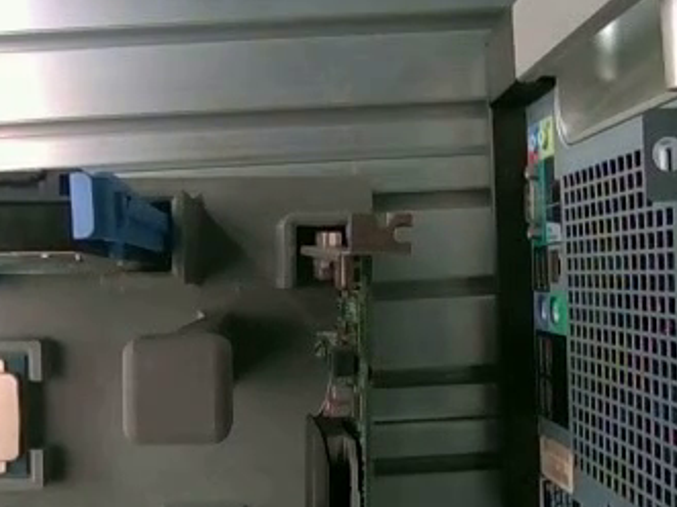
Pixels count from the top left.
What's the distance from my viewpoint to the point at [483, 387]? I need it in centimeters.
36.6 cm
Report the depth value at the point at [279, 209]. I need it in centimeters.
35.9 cm
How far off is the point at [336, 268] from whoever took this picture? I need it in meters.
0.293 m
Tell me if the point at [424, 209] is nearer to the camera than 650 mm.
Yes
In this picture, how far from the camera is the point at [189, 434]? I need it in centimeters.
21.5 cm
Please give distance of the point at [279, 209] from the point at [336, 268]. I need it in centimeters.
7.5 cm
